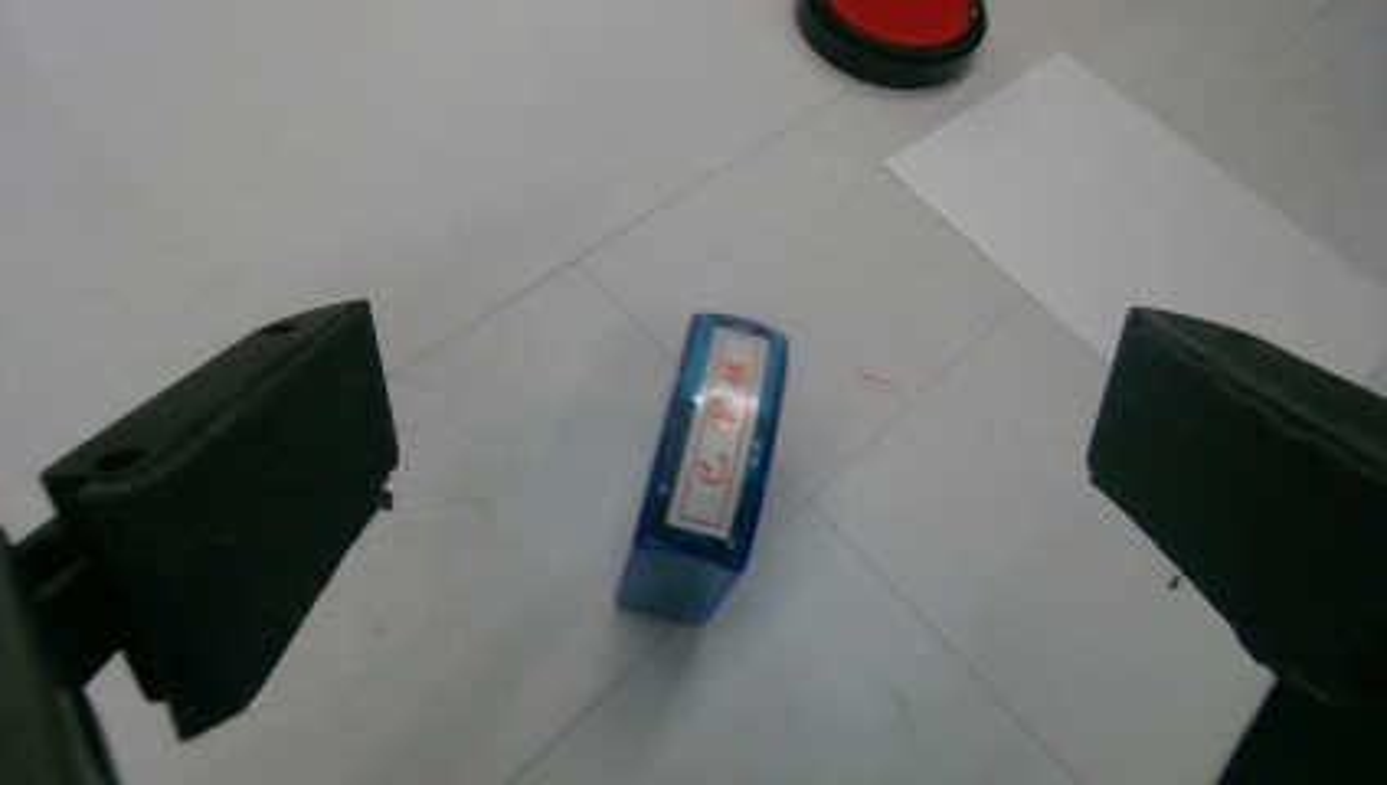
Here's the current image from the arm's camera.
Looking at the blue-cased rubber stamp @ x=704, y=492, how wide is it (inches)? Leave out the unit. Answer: 0.7
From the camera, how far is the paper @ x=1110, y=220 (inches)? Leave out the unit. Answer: 9.3
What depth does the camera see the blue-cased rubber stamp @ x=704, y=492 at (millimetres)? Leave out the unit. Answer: 117
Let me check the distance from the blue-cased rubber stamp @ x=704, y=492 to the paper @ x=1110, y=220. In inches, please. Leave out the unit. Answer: 7.7
